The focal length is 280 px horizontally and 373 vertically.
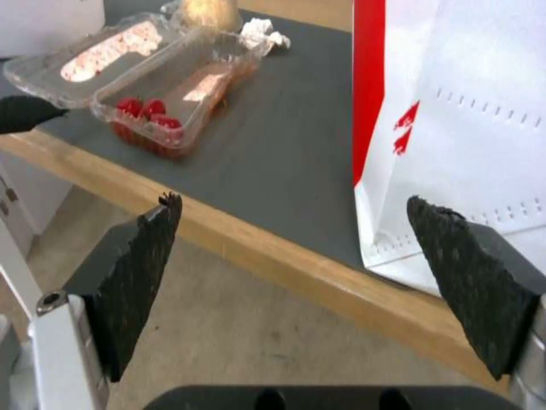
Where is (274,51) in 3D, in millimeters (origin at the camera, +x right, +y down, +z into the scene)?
(2, -173, 416)

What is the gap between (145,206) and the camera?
0.23 m

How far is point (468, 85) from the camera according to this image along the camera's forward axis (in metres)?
0.13

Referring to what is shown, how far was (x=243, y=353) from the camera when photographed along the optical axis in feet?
3.05

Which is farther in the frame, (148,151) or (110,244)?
(148,151)

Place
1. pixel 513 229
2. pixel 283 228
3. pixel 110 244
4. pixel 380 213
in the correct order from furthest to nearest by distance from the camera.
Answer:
1. pixel 283 228
2. pixel 380 213
3. pixel 513 229
4. pixel 110 244

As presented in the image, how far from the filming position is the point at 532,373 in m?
0.07

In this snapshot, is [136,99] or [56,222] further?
[56,222]

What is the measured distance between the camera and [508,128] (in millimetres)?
124

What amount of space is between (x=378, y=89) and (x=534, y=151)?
7.6 centimetres

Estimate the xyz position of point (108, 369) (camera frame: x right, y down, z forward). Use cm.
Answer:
(-4.6, 3.4, 7.6)

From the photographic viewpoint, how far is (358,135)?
0.20 m

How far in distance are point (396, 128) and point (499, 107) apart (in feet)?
0.15

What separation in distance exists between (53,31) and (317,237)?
395 mm

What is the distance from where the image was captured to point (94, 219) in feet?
3.98

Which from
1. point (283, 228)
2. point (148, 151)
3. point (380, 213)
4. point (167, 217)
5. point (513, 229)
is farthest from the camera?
point (148, 151)

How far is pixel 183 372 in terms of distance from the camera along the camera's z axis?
2.901 ft

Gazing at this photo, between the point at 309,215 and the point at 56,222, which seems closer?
the point at 309,215

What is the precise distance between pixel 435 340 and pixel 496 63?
0.12 meters

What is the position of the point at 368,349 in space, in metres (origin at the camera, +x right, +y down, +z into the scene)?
(0.334, 0.385, 0.971)

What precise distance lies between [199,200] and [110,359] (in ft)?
0.52

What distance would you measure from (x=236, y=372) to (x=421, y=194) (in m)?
0.87

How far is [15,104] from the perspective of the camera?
21.1 centimetres
